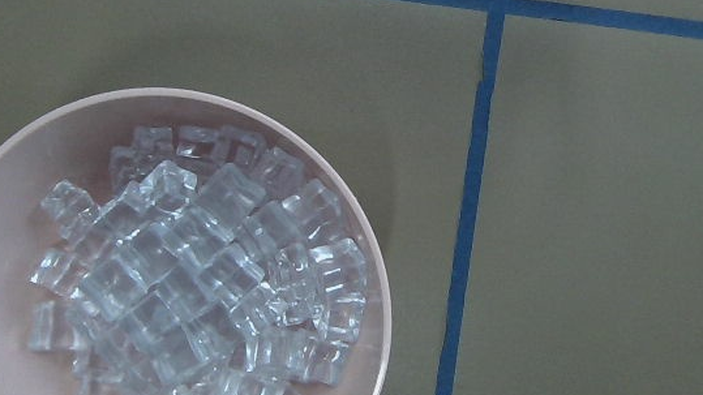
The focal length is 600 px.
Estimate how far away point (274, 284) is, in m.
0.304
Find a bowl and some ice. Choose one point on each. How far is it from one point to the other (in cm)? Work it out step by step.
Bowl: at (18, 390), depth ≈ 29.9 cm
Ice: at (54, 334), depth ≈ 31.3 cm
Difference across the image ≈ 2.7 cm
Depth difference = 31.3 - 29.9 = 1.4 cm
Total distance = √(difference across the image² + depth difference²) = √(2.7² + 1.4²) = 3.0 cm
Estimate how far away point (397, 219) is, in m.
0.357
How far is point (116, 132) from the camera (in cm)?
29.6
